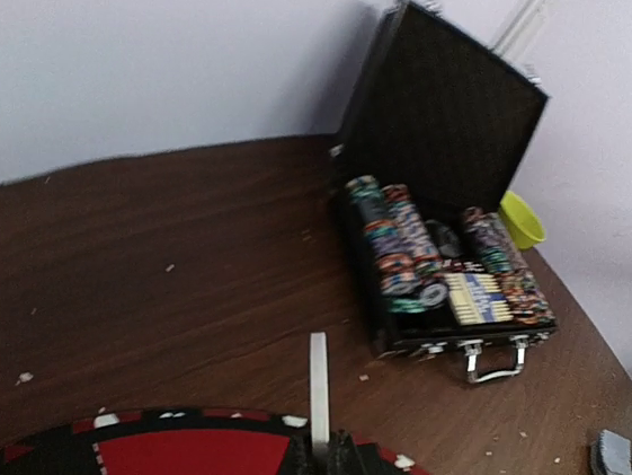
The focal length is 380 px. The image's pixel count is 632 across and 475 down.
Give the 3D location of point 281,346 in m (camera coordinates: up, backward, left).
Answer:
(-0.083, -0.281, 0.027)

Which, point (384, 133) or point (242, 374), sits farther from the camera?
point (384, 133)

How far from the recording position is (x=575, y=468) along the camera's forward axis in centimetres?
32.0

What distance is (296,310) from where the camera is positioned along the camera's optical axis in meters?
0.311

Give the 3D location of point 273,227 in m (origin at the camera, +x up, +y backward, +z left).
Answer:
(0.010, -0.362, 0.041)

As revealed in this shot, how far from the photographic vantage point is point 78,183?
29.2cm

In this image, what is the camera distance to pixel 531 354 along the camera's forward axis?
416 mm

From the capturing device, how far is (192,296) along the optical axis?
0.904 ft

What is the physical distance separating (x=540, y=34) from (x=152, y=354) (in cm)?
79.8

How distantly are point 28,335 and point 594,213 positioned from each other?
820 mm

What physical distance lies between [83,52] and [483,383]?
0.479 meters

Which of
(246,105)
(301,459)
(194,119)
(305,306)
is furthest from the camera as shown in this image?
(246,105)

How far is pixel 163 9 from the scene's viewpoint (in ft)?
0.848

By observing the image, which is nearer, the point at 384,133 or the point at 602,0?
the point at 384,133

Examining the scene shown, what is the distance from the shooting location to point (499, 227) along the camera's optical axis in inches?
19.54

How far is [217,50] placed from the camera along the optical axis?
326mm

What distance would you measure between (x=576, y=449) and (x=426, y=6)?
21.80 inches
